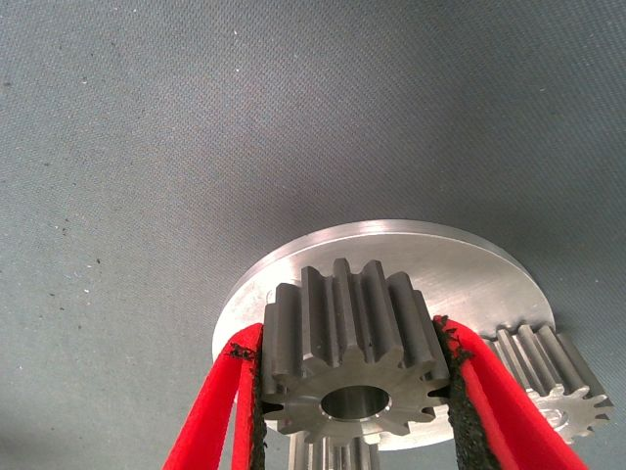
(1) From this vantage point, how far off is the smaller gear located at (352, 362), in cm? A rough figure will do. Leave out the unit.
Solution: 7
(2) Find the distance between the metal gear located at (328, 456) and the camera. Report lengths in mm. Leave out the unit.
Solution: 124
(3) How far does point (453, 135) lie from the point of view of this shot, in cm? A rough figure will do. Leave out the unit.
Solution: 11
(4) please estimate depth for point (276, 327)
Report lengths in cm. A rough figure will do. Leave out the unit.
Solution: 8
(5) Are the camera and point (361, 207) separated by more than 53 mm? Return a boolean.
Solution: True
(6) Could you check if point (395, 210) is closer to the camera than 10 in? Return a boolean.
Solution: True
